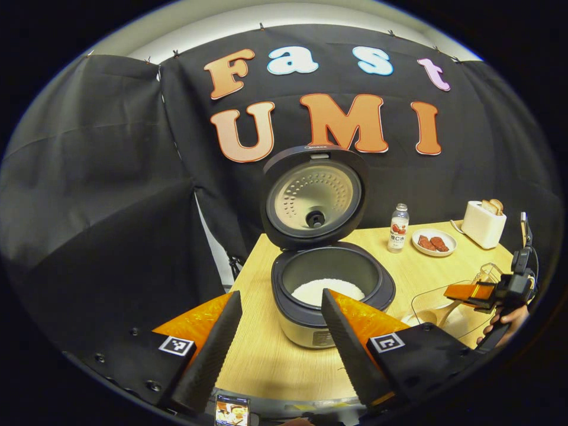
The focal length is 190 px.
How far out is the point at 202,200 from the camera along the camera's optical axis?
3.360 ft

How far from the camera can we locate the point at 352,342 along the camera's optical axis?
6.9 centimetres

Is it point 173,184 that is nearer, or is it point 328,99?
point 328,99

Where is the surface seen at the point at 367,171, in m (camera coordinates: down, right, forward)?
(-0.092, 0.162, 0.335)

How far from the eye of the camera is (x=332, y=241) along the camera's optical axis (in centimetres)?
45.0

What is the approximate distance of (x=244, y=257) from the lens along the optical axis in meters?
1.265

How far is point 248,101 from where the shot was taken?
2.402ft

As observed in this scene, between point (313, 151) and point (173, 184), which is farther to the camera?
point (173, 184)

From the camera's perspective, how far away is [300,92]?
0.664m

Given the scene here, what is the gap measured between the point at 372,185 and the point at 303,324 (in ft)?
2.312

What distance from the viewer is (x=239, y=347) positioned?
1.039 ft

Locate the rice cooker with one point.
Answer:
[331,284]

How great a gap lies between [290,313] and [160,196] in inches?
29.66

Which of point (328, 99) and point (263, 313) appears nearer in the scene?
point (263, 313)

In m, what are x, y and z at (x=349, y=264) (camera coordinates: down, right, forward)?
(0.139, 0.160, 0.421)

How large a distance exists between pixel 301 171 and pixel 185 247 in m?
0.844

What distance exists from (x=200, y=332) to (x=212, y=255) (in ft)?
4.031

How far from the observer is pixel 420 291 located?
383 millimetres
